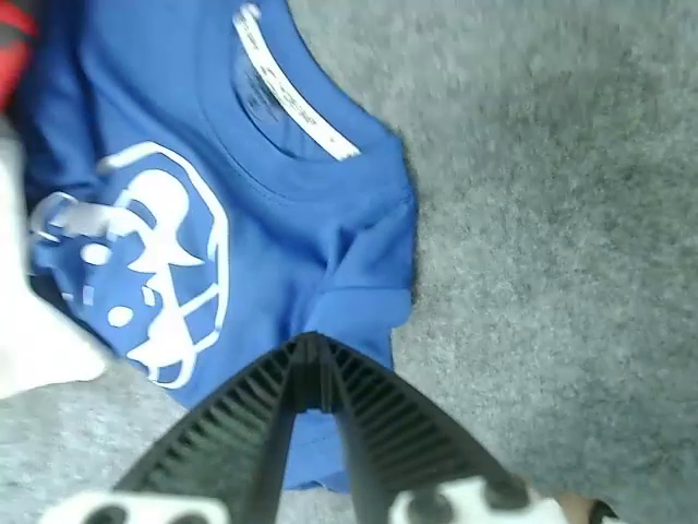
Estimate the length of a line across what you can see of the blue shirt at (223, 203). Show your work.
True span: about 19.3 cm
Endpoints: (29, 203), (413, 203)
Span in pixels = 413 - 29 = 384 px
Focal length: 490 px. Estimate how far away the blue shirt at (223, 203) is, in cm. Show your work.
Distance = focal length * true span / span in pixels = 490 * 19.3 / 384 = 24.6 cm
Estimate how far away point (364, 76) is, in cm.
24.0
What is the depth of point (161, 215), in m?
0.252
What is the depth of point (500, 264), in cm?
24.1
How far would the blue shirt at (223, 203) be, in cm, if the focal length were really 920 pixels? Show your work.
Distance = focal length * true span / span in pixels = 920 * 19.3 / 384 = 46.2 cm
